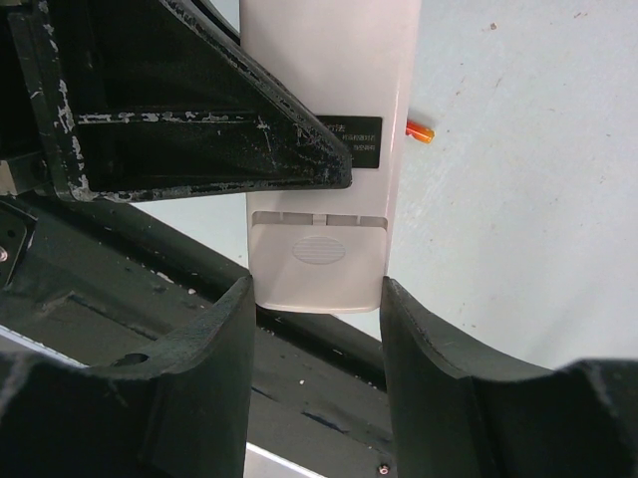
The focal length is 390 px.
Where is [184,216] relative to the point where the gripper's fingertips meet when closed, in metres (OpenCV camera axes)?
(-0.109, -0.037, 0.161)

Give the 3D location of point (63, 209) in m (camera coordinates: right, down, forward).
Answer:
(-0.211, -0.026, 0.313)

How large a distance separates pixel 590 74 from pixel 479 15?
0.090 m

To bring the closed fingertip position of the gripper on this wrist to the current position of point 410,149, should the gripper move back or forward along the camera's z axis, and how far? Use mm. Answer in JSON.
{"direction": "forward", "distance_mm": 140}

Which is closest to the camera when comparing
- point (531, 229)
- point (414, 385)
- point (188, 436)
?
point (188, 436)

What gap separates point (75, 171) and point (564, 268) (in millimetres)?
344

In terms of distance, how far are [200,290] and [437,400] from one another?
29.0 centimetres

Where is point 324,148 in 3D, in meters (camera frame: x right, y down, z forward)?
(0.000, -0.028, 0.120)

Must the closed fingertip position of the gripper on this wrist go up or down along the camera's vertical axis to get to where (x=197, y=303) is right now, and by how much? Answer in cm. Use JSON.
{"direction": "down", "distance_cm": 3.6}

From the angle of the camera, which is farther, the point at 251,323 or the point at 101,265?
the point at 101,265

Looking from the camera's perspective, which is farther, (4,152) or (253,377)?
(253,377)

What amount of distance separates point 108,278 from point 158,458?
1.002 ft

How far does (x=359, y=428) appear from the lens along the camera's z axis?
1.226 feet

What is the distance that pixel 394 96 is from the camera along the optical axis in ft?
0.397

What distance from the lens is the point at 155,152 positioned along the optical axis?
11.8 cm

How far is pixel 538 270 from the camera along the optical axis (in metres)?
0.320

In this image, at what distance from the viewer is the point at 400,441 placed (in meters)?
0.105

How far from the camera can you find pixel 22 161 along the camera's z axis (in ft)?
0.338

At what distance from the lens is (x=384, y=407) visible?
36.7 centimetres

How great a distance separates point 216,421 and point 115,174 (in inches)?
3.13

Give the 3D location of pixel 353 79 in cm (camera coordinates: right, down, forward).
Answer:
(0.9, -5.0, 11.9)

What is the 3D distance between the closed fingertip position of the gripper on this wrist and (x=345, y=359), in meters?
0.226

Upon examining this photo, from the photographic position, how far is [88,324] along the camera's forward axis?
1.103 feet

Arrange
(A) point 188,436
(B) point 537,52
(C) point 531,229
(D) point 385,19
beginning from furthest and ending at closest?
(C) point 531,229 → (B) point 537,52 → (D) point 385,19 → (A) point 188,436

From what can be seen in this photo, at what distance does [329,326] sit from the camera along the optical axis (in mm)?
345

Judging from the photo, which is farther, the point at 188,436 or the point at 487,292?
the point at 487,292
